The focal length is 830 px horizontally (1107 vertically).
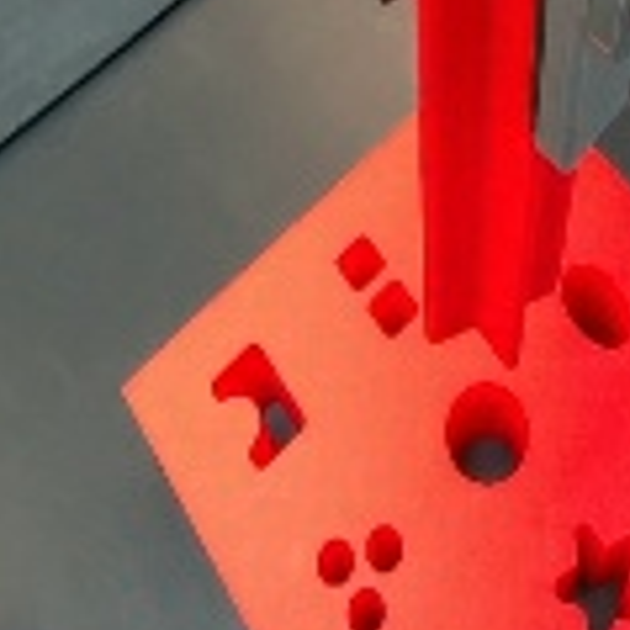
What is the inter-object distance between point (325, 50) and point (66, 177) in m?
0.162

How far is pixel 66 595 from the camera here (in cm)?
41.5

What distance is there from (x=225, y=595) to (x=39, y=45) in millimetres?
275

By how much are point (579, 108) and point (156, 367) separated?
300 mm

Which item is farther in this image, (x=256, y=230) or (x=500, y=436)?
(x=256, y=230)

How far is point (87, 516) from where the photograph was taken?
427 mm

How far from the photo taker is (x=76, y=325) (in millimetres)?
466

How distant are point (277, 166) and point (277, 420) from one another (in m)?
0.119

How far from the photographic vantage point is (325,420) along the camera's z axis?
369mm

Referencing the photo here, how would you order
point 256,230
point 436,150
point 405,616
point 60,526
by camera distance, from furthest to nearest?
1. point 256,230
2. point 60,526
3. point 405,616
4. point 436,150

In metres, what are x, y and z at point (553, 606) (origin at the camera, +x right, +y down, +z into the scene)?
(0.094, 0.086, 0.325)

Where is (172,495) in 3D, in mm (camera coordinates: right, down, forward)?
(-67, 64, 423)

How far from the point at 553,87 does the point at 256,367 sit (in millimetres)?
292

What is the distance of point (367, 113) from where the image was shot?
1.598 ft

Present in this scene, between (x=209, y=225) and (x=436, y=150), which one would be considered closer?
(x=436, y=150)

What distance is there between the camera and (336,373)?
0.376 meters

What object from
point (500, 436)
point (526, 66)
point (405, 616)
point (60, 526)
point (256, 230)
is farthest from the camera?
point (256, 230)

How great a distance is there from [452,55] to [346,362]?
0.252m

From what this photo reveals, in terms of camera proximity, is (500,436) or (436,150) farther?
(500,436)

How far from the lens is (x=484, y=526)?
34.1cm

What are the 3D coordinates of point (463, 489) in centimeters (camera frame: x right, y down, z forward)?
(6.2, 5.5, 34.7)

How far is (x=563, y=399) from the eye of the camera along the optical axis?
353 millimetres

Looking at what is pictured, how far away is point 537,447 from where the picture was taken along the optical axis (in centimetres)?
34.8
